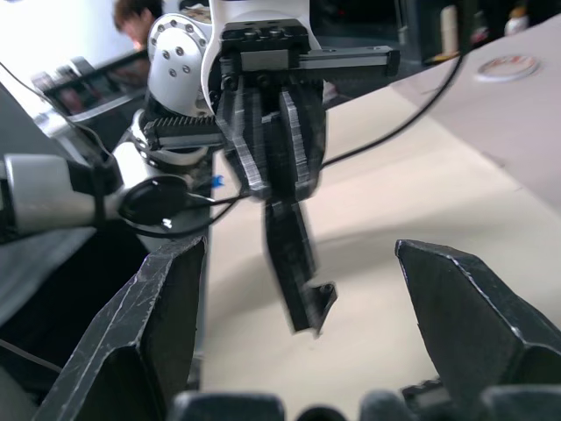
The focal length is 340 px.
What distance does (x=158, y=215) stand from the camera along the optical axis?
338 millimetres

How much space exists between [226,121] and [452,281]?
93 mm

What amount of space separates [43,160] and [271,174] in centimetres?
28.5

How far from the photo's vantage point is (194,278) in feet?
0.304

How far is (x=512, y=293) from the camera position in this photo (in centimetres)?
6.6

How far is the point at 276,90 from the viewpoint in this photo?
0.147 meters

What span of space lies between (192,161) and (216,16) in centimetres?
19.7

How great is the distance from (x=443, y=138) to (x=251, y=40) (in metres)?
0.453

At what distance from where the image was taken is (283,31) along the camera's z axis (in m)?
0.146

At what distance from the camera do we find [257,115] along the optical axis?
0.435ft

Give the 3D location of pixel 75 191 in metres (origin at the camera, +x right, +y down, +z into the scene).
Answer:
(-0.187, -0.013, 0.312)

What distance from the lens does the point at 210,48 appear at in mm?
166

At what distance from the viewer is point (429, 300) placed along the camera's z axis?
0.087m

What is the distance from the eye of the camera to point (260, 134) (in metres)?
0.122

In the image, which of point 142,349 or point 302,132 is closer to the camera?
point 142,349

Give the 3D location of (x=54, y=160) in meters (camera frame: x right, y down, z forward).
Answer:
(-0.206, -0.041, 0.312)

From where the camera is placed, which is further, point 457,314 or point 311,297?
point 311,297

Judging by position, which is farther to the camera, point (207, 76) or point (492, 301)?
point (207, 76)

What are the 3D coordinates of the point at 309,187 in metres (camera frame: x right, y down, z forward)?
(0.009, -0.006, 0.103)

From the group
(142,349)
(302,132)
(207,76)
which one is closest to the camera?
(142,349)

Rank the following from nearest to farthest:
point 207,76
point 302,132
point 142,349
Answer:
1. point 142,349
2. point 302,132
3. point 207,76

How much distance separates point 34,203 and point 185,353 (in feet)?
0.910
